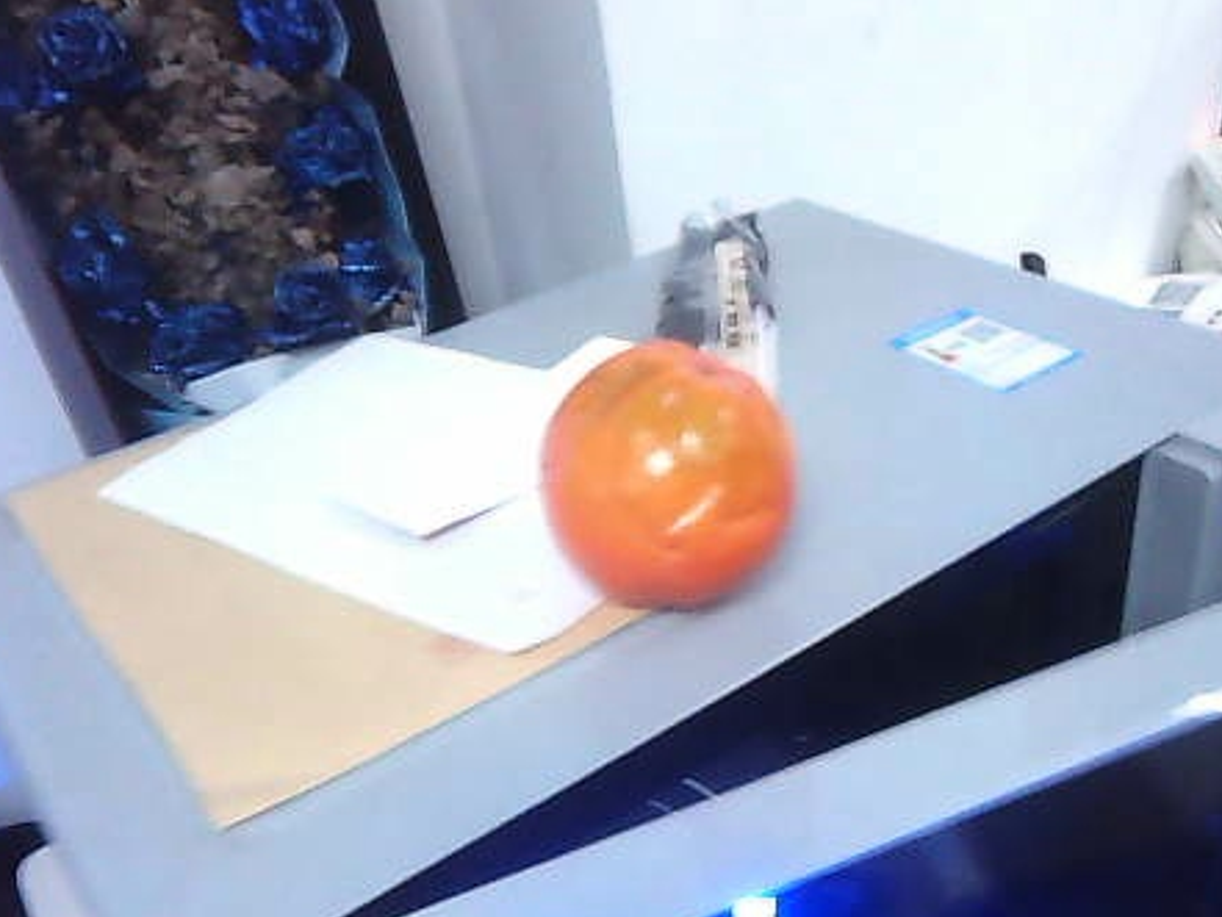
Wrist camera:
Is the small shiny orange's width under 1.2 in? True or false?
Answer: False.
